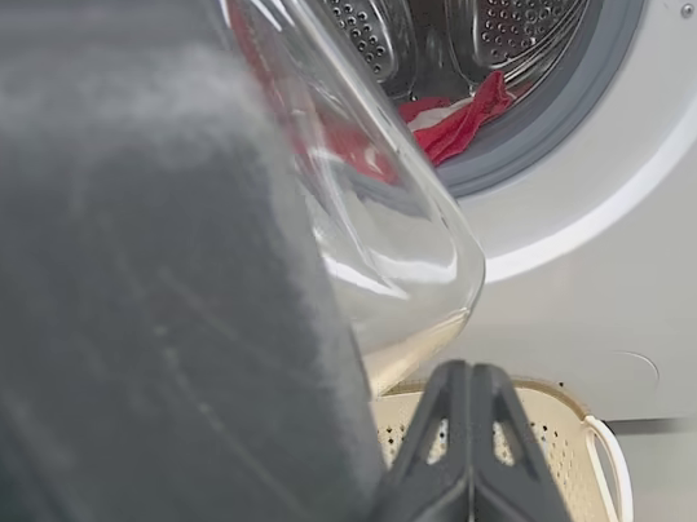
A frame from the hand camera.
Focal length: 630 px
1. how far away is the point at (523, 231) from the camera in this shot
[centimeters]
Close to 49 centimeters.
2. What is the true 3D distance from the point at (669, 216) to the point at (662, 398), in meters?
approx 0.24 meters
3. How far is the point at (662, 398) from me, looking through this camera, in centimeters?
That's 60 centimeters.
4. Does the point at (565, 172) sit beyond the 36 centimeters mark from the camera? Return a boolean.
True
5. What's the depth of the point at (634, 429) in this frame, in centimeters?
62 centimeters from the camera.
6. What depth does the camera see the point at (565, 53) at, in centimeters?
About 41 centimeters.
